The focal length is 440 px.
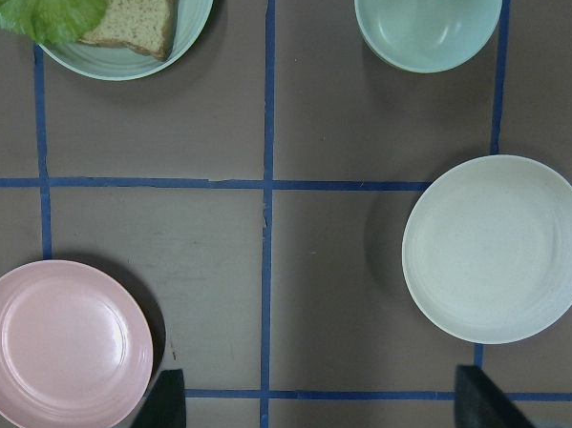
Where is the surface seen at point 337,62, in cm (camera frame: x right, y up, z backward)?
(5.4, 16.0, -46.9)

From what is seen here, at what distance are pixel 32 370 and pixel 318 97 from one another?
1.454 feet

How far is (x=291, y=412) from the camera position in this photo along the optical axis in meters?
0.51

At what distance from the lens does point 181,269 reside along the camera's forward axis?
492 millimetres

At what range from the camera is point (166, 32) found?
440 millimetres

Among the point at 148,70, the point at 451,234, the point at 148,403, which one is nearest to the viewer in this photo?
the point at 148,403

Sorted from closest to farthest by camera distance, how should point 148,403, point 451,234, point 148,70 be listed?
point 148,403, point 148,70, point 451,234

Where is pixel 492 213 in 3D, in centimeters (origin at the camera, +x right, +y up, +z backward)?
(22.2, 0.1, -47.9)

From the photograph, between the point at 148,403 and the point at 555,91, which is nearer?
the point at 148,403

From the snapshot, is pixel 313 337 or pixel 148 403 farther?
pixel 313 337

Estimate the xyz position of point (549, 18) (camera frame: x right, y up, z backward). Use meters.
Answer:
(0.275, 0.205, -0.465)

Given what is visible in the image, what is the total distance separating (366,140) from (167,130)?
8.40 inches

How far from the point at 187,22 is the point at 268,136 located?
141 millimetres

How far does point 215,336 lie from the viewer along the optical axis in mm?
500

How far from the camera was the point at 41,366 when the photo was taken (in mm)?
499

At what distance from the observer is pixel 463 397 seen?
13.9 cm

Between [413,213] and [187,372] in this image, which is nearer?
[413,213]

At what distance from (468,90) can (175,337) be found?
0.42 metres

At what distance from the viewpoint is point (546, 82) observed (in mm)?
472

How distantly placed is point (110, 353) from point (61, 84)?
300 millimetres

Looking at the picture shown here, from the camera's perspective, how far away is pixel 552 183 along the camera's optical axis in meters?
0.46

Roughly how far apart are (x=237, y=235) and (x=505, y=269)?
0.973 ft

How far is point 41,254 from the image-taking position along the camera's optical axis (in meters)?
0.49
